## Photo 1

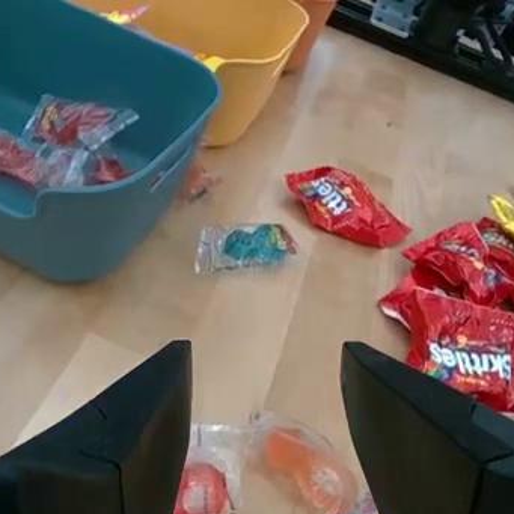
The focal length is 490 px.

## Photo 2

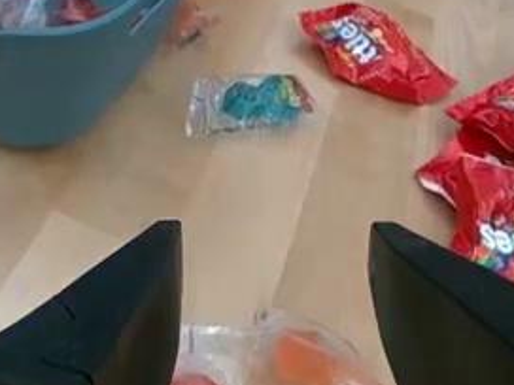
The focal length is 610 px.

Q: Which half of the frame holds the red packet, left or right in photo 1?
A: right
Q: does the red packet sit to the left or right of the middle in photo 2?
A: right
